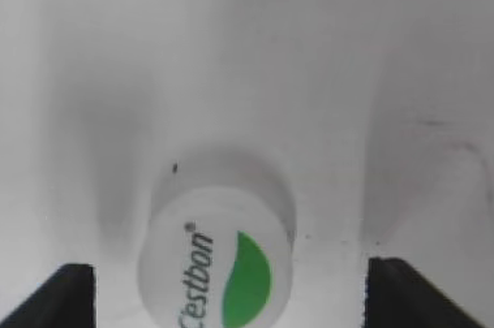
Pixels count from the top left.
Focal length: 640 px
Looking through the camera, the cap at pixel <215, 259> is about 12 cm away.
